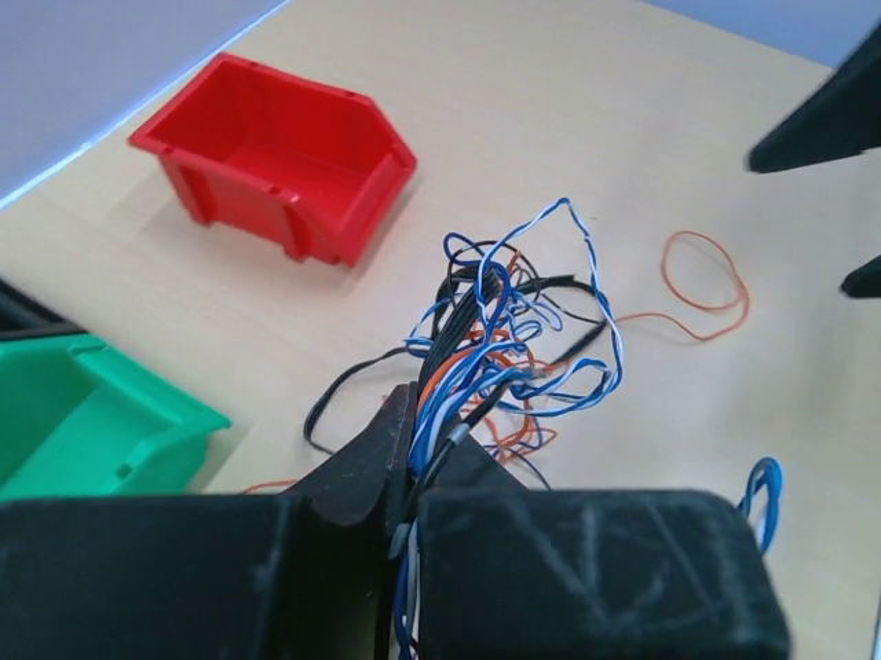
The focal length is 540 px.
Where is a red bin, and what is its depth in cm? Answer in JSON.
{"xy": [289, 158], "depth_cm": 48.6}
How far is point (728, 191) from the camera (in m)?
0.493
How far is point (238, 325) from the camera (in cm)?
40.3
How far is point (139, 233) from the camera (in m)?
0.441
